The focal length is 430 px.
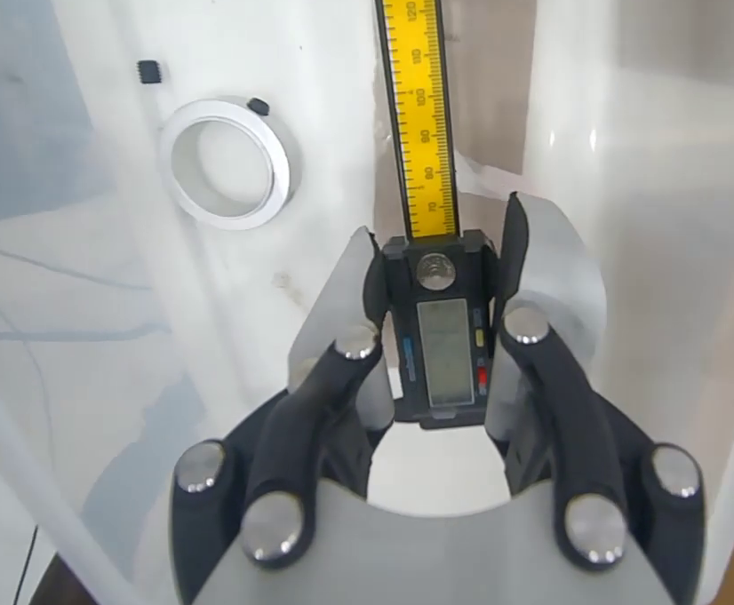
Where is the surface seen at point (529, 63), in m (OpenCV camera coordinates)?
(0.057, -0.085, 0.135)

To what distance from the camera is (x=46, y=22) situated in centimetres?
15.3

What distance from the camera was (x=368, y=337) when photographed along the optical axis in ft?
0.296

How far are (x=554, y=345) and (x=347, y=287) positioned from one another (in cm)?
4.9

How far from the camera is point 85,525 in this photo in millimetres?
148

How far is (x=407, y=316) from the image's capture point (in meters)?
0.120

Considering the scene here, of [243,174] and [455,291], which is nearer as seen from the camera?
[455,291]

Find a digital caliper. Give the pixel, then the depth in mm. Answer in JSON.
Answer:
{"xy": [409, 11], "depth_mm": 86}

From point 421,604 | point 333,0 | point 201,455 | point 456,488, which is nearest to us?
point 421,604

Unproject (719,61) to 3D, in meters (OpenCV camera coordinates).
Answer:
(0.080, -0.054, 0.077)

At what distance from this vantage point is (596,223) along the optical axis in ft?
0.529

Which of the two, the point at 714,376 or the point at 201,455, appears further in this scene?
the point at 714,376

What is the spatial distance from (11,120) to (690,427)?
0.267m

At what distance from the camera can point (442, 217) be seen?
11.2 centimetres

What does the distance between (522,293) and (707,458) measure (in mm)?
79

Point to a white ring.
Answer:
(222,164)

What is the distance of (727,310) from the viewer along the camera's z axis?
0.091 metres

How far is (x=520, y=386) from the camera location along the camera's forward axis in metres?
0.082

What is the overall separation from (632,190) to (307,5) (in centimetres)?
13.1
